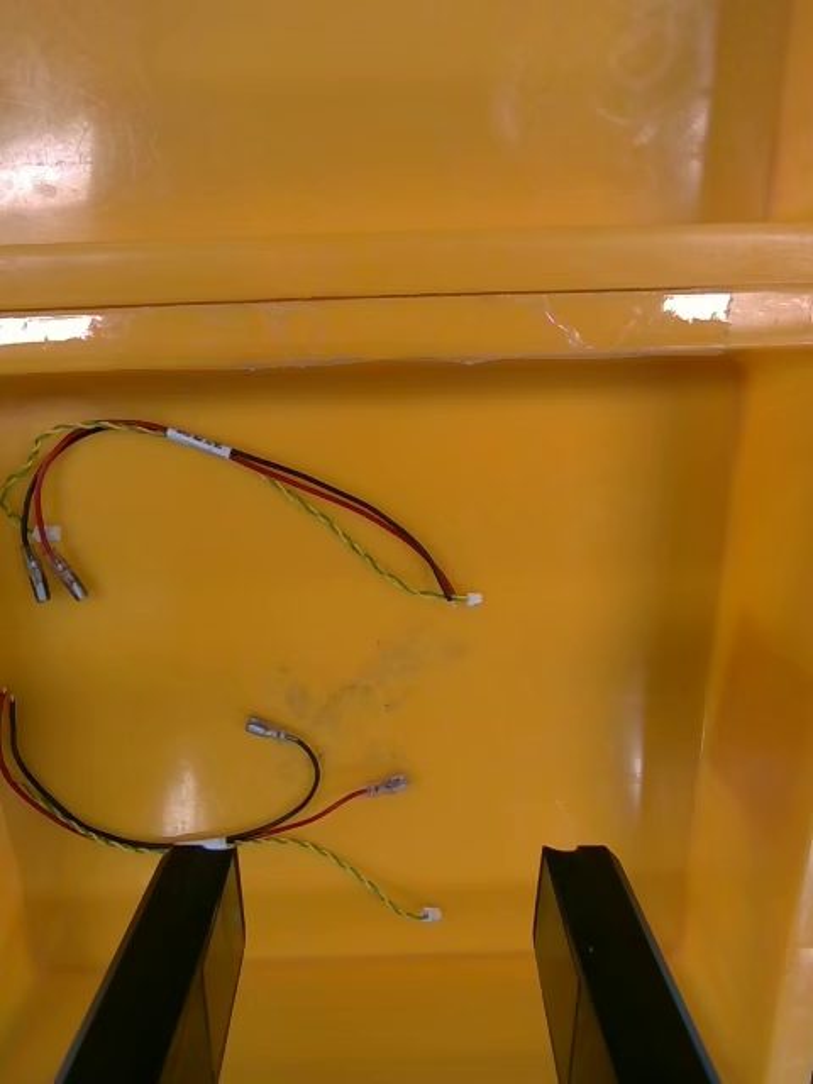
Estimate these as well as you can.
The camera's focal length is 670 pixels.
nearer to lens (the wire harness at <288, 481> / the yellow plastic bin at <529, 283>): yellow plastic bin
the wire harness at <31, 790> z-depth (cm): 28.1
